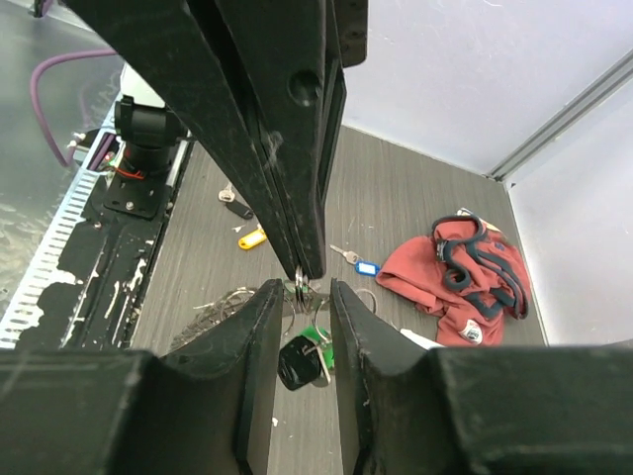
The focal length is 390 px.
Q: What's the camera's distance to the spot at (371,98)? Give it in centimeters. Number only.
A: 82.9
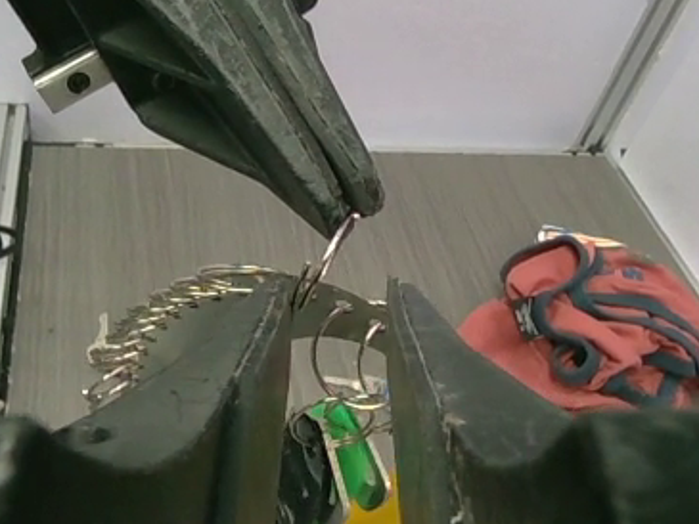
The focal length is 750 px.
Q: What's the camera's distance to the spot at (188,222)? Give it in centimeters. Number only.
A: 75.0
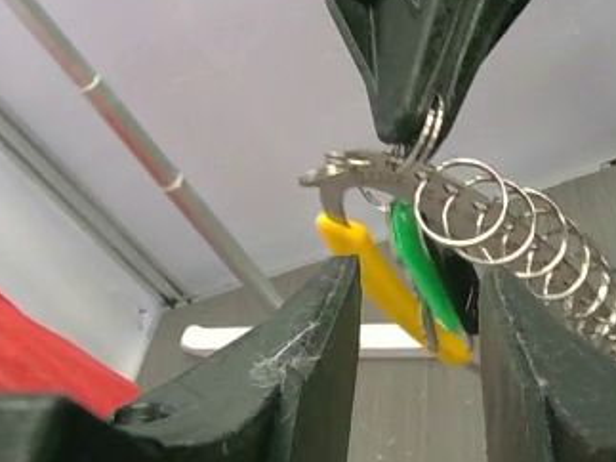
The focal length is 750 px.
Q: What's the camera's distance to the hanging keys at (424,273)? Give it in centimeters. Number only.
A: 18.7
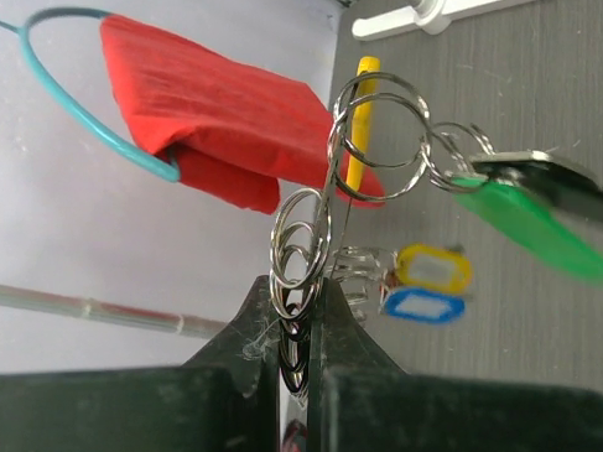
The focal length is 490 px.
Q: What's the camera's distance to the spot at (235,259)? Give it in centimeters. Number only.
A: 79.7
